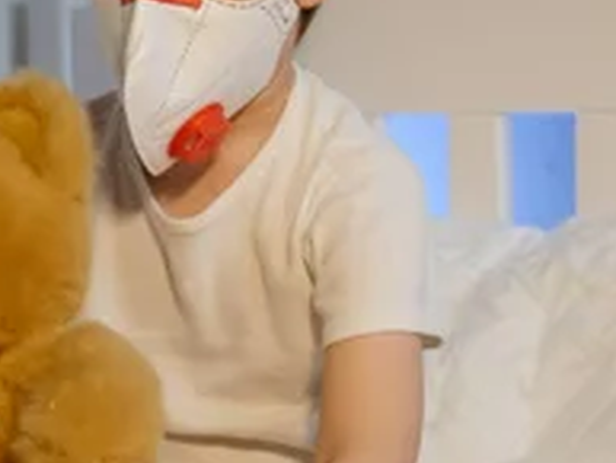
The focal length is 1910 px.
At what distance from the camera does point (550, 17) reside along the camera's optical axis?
5.30 ft

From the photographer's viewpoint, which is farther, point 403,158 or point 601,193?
point 601,193

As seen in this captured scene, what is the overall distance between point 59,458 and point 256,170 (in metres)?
0.40

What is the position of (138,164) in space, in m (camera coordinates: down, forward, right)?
(-0.04, 1.22, -0.11)

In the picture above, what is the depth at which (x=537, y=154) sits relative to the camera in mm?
2356

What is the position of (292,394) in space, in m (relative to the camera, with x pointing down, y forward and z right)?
(0.10, 1.18, -0.01)

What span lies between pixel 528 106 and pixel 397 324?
0.58m

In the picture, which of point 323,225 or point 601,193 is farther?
point 601,193

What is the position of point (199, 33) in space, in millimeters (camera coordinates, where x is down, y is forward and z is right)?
(-114, 1103, -63)

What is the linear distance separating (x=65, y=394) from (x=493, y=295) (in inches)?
28.0

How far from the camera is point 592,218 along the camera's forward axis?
154 centimetres

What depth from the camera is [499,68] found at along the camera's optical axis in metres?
1.64

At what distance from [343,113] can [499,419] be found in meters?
0.32

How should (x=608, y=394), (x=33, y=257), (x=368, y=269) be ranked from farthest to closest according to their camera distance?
(x=608, y=394) > (x=368, y=269) > (x=33, y=257)

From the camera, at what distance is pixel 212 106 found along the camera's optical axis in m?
1.13

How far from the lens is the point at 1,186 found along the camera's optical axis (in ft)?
2.87

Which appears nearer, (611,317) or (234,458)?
(234,458)

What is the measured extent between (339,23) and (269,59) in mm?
576

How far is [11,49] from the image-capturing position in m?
1.88

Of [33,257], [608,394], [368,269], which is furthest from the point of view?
[608,394]

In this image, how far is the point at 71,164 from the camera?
0.91 m

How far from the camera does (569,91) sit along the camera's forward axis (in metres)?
1.61

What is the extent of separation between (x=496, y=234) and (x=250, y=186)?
45 centimetres
